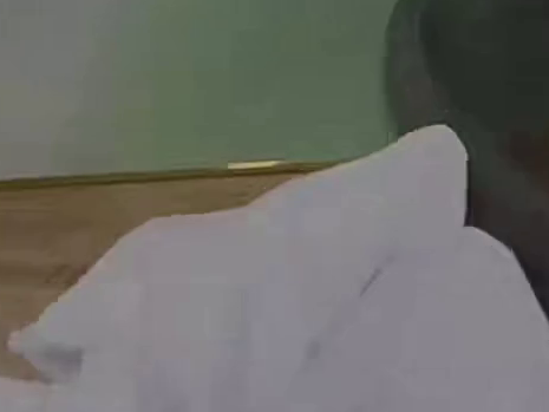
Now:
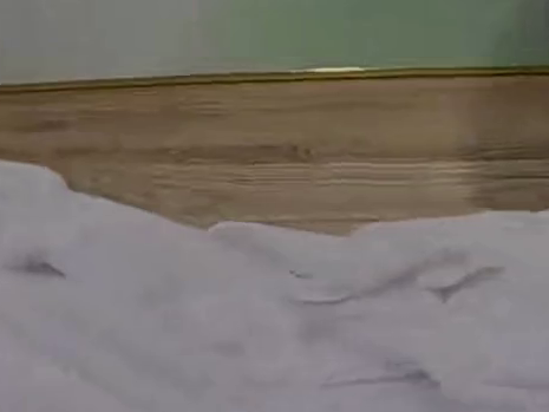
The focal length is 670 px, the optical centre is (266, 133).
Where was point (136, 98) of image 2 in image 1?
[19, 203]
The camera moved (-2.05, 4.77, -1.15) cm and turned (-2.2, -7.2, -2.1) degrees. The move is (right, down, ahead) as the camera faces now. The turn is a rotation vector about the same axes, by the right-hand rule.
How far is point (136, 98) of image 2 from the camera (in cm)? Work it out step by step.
Same point in image 1: (19, 203)
Lens distortion: too large to triangulate
Estimated depth ≈ 44.4 cm
